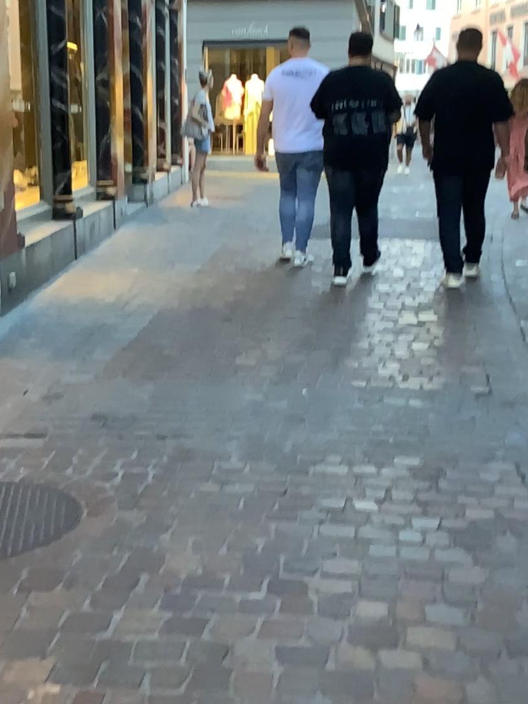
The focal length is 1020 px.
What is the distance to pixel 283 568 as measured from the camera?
109 inches

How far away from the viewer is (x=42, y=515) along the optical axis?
3.18 meters

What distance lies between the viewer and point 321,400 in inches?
171

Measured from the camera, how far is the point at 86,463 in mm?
3644

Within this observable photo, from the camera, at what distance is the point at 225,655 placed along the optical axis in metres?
2.34

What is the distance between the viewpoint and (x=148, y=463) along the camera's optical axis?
363 centimetres

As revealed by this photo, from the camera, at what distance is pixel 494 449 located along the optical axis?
12.3 feet

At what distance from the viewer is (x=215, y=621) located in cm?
250

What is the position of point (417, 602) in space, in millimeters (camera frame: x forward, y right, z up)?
(2597, 384, -629)

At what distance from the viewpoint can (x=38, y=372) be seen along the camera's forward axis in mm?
4828
